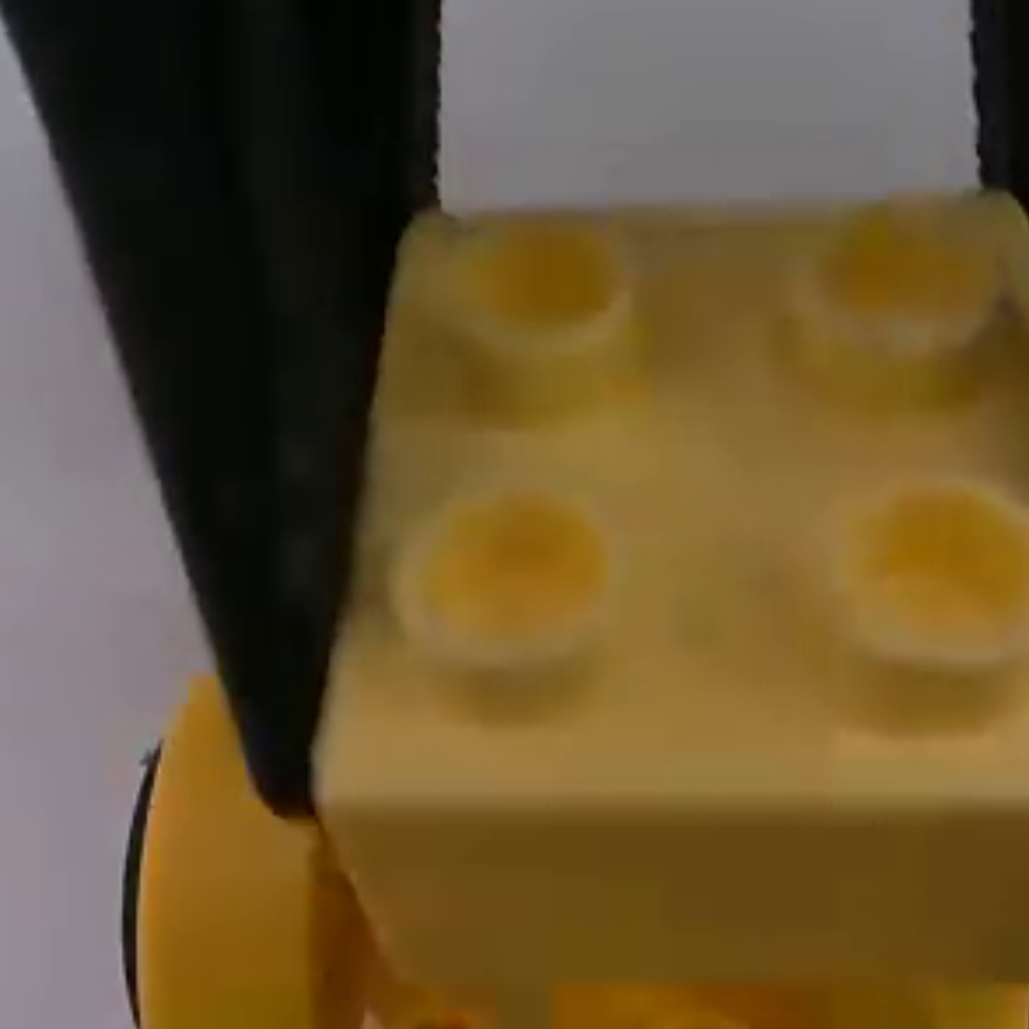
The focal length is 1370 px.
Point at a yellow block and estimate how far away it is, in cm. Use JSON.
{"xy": [733, 684], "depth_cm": 5.7}
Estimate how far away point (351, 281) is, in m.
0.06
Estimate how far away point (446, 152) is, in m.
0.16
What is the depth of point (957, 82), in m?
0.16
